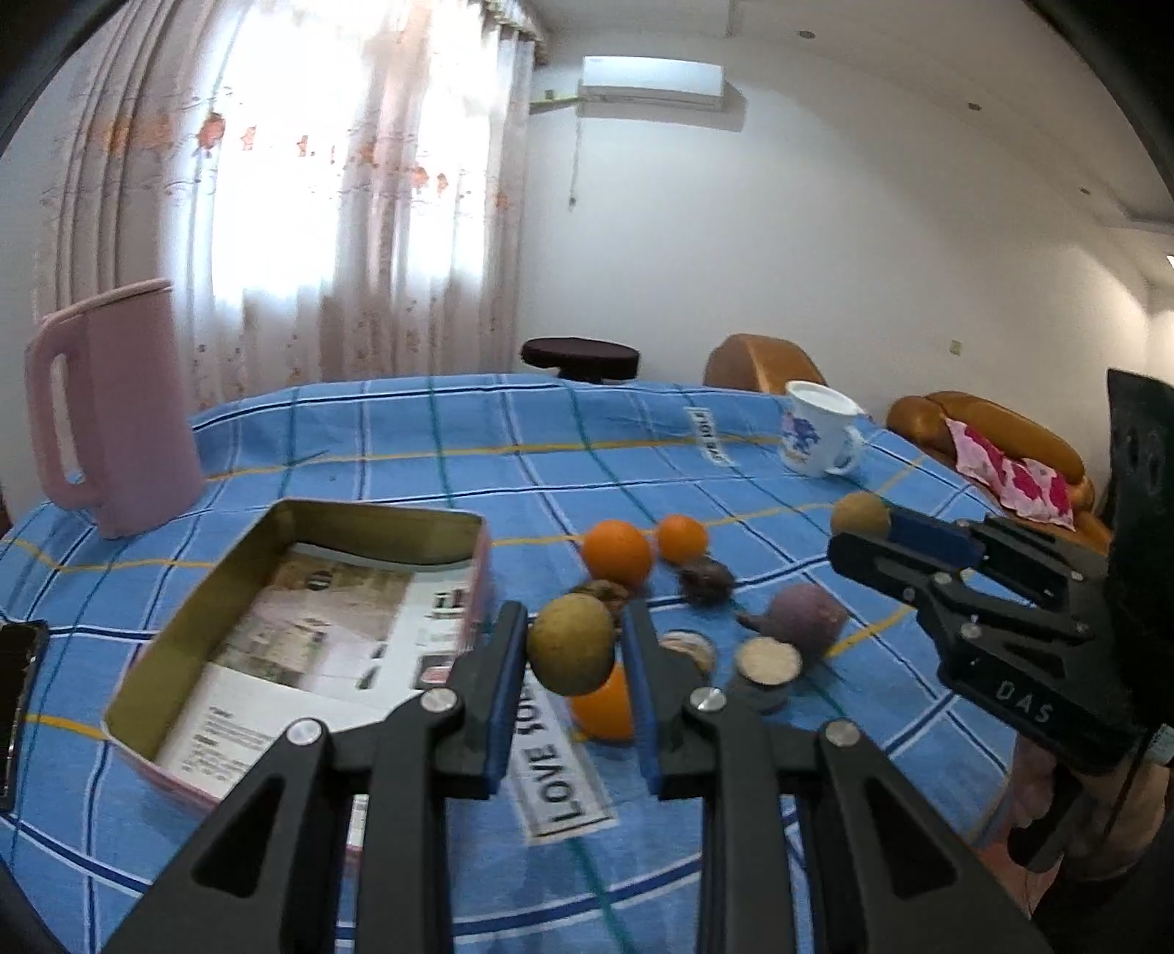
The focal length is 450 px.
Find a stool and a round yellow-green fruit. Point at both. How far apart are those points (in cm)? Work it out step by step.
Stool: pixel (580, 359), depth ≈ 207.3 cm
Round yellow-green fruit: pixel (572, 634), depth ≈ 10.7 cm
Offset across the image ≈ 71.6 cm
Depth offset = 207.3 - 10.7 = 196.6 cm
Straight-line distance = √(offset across the image² + depth offset²) = √(71.6² + 196.6²) = 209.2 cm
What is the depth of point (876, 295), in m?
2.053
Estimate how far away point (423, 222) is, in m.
1.478
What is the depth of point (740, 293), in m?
2.261
